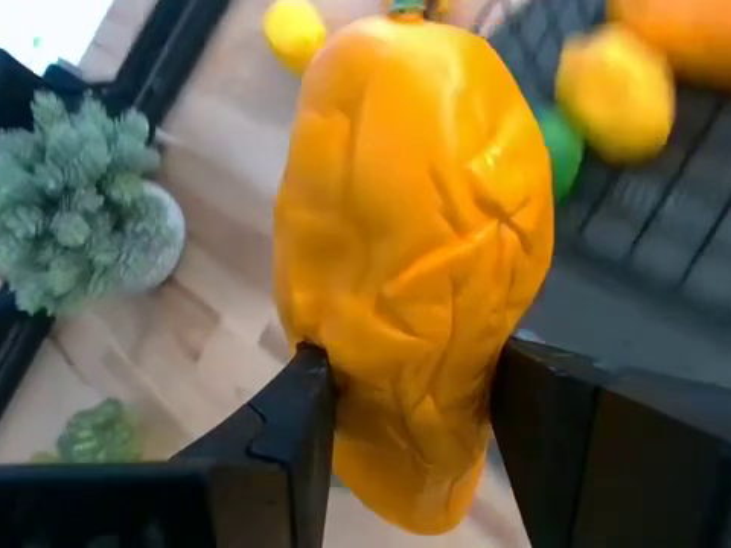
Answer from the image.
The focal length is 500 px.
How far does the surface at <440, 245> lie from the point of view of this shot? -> 8.7 cm
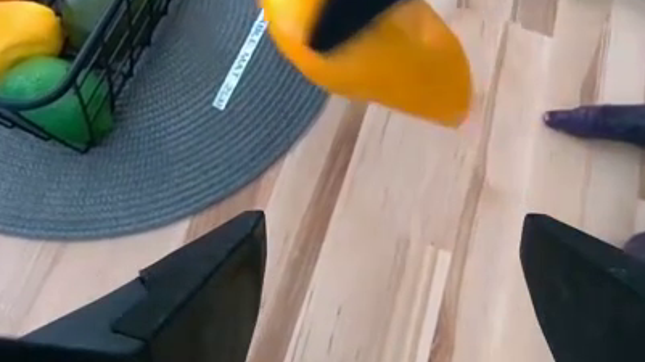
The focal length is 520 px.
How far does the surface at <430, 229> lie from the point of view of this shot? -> 36.6 cm
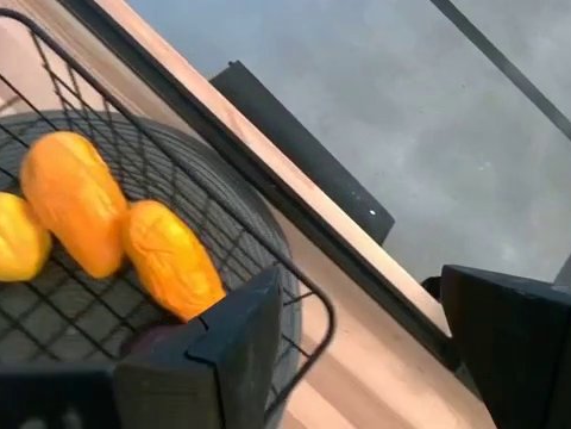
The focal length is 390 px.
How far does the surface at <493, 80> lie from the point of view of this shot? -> 147.6 cm
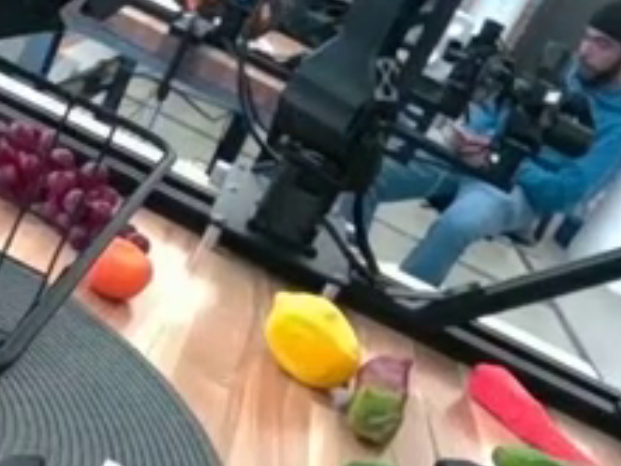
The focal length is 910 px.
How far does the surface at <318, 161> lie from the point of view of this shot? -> 74.9 cm
